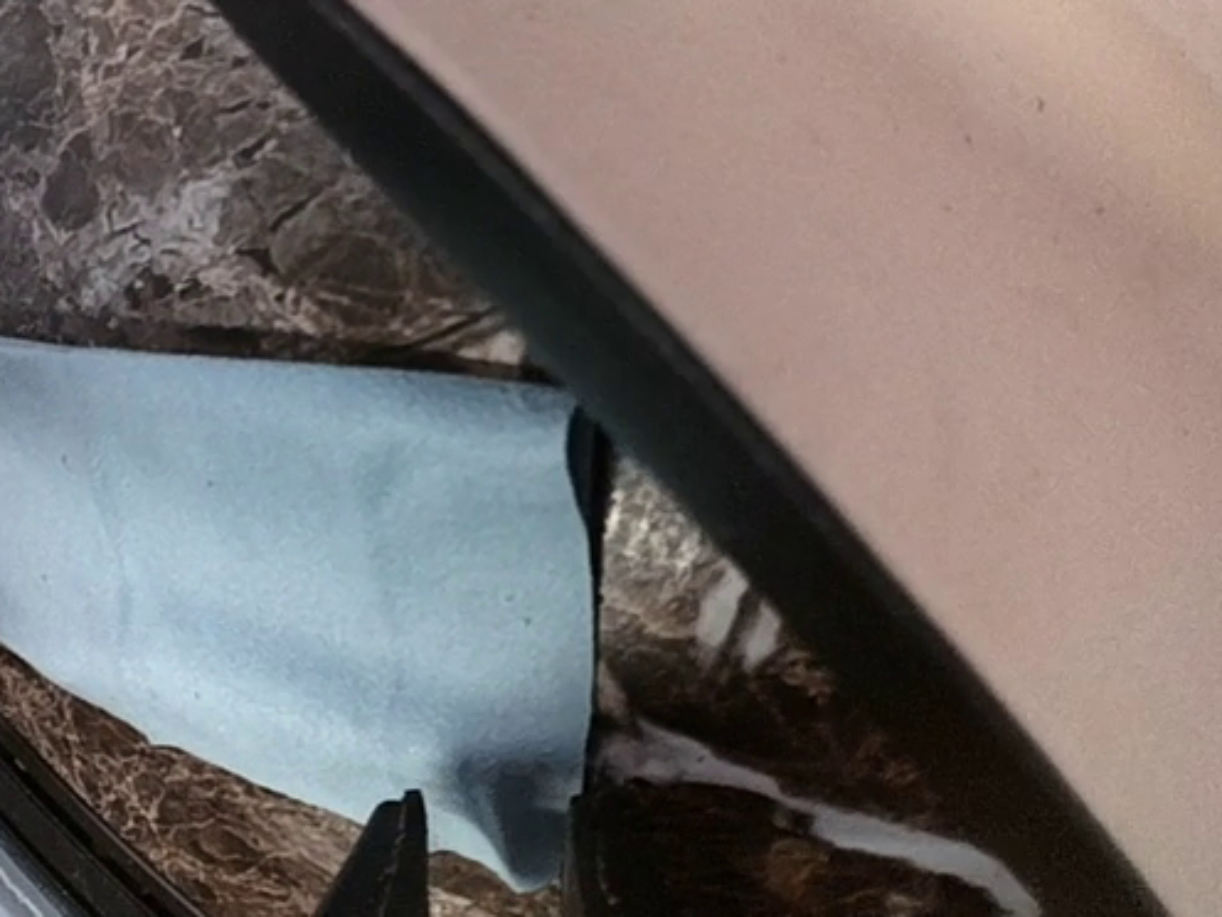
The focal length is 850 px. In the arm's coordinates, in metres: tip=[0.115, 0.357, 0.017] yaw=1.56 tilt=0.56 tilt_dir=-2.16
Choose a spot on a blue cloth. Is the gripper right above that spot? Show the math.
Blue cloth: at (314, 575)
Where the gripper would land: (520, 805)
Error right in the picture ≈ -0.031 m
Error up in the picture ≈ 0.026 m
Picture right, in the arm's axes = (cos(yaw), sin(yaw)) = (cos(1.56), sin(1.56)) = (0.011, 1.000)
Picture up, in the arm's axes = (-sin(yaw), cos(yaw)) = (-1.000, 0.011)
Move = error right · picture right + error up · picture up = -0.031 · (0.011, 1.000) + 0.026 · (-1.000, 0.011) = (-0.026, -0.031) m
Target = tip + move = (0.115, 0.357) + (-0.026, -0.031) = (0.089, 0.326) m
Distance to move = √((-0.026)² + (-0.031)²) = 0.040 m
Lined up (within 0.02 m)? 0.040 ≥ 0.02, so no
